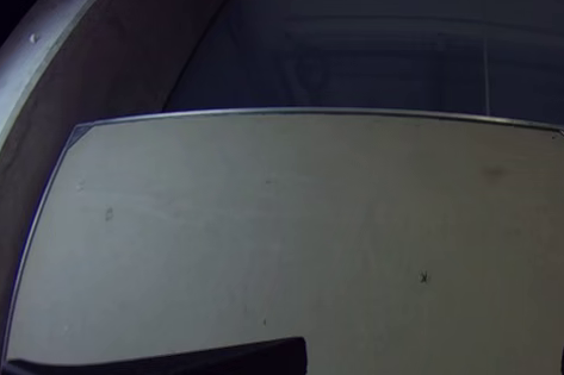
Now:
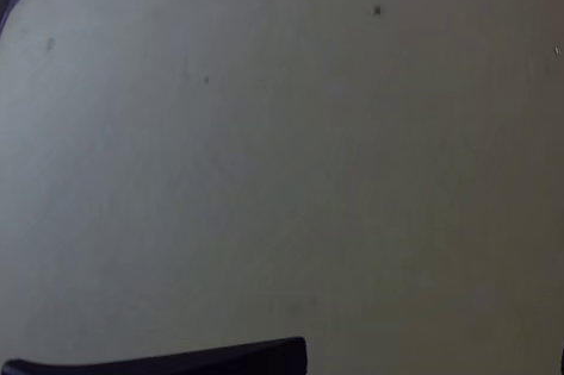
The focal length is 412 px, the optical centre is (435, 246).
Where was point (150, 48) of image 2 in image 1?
[209, 266]
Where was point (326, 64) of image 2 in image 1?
[375, 330]
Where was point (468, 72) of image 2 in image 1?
[501, 346]
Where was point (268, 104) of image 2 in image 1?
[322, 360]
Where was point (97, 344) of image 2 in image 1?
out of view
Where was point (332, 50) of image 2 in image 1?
[381, 315]
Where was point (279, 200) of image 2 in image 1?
out of view
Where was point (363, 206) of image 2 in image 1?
out of view
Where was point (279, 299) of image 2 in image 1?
out of view
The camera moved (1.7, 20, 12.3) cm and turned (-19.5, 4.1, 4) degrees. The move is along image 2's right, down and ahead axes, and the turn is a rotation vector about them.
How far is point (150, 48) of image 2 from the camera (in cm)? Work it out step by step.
Match in image 1: (209, 266)
Lens distortion: too large to triangulate
Depth by eye ≈ 55.9 cm
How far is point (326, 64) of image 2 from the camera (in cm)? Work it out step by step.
Match in image 1: (375, 330)
Lens distortion: too large to triangulate
Depth by eye ≈ 58.6 cm
